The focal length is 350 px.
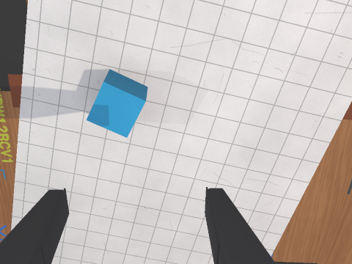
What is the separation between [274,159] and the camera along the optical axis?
26.6 cm

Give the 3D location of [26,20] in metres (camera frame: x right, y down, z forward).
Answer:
(-0.094, -0.071, 0.213)

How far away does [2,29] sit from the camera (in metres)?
0.21

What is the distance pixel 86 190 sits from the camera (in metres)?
0.28

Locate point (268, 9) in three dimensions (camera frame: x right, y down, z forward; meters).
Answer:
(0.057, -0.076, 0.215)

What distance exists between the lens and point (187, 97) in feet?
0.79

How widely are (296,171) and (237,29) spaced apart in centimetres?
12.0

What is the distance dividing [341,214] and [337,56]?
0.442 ft

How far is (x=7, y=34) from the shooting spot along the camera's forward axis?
0.22 m

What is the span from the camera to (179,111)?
0.25 m

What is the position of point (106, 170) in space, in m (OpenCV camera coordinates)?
(-0.054, 0.030, 0.267)

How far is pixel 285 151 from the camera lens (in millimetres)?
263

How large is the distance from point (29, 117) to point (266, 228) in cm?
20.8

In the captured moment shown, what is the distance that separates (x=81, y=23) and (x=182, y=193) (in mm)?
148

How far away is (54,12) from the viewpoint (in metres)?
0.21

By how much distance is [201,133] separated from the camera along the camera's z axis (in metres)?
0.25
